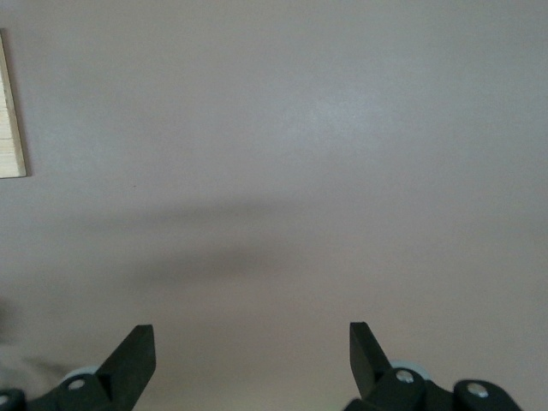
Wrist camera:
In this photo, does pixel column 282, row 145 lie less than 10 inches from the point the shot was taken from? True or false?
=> false
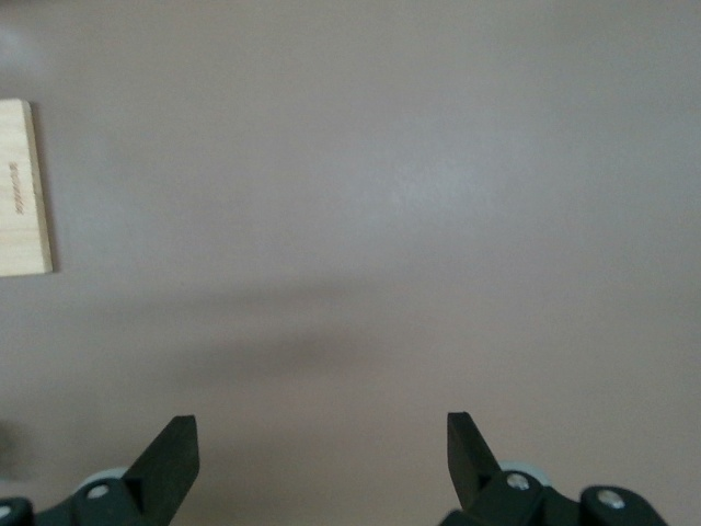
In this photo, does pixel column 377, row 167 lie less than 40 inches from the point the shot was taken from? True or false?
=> true
